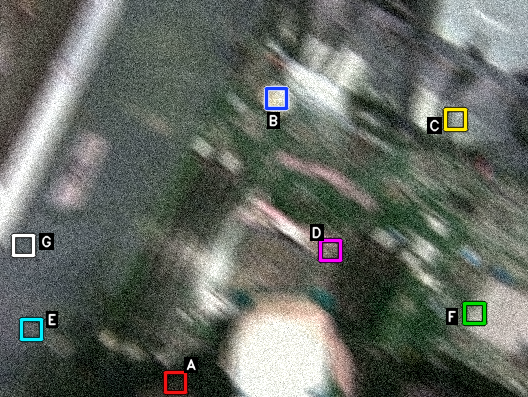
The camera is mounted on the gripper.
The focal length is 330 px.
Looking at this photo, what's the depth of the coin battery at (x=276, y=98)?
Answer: 226 mm, roughly.
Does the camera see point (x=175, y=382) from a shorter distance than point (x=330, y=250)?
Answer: yes
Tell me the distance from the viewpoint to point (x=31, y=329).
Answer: Looks like 157 mm.
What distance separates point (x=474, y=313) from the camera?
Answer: 224 mm, roughly.
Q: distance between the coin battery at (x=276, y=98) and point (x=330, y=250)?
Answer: Around 112 mm, point to point.
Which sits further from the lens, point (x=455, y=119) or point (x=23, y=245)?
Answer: Point (x=455, y=119) is the farther one.
